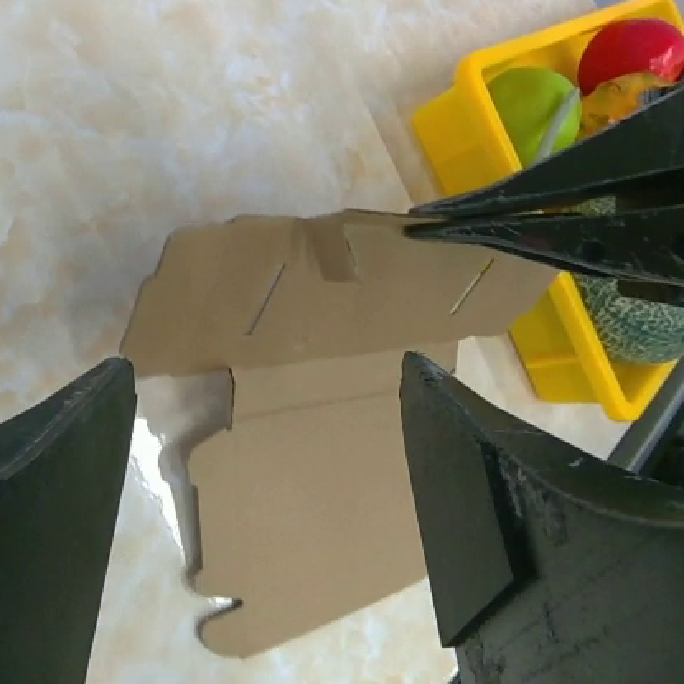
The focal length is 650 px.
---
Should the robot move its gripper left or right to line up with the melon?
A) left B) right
B) right
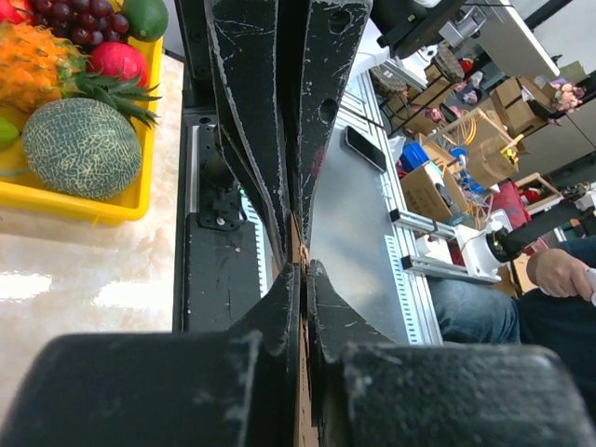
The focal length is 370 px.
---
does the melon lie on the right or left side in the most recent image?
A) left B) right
A) left
